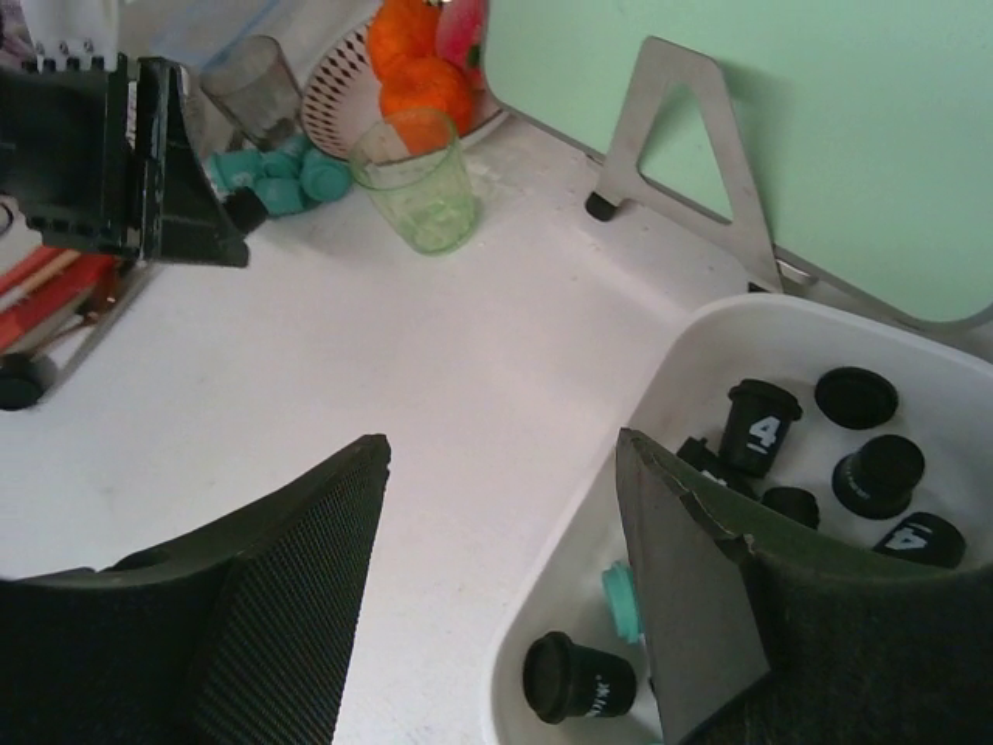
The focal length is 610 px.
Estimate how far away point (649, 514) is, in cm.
11.3
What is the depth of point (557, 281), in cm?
40.1
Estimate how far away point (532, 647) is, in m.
0.264
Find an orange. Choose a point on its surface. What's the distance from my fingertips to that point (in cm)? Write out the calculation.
Where the fingertips would meet: pixel (477, 450), depth ≈ 14.9 cm
Orange: pixel (429, 81), depth ≈ 44.4 cm
Forward = object depth − fingertip depth = 44.4 − 14.9 = 29.5 cm
Right of the fingertips ≈ -4.7 cm
Down from the fingertips ≈ -23.4 cm
Total distance = √(forward² + right² + down²) = √(29.5² + (-4.7)² + (-23.4)²) = 37.9 cm
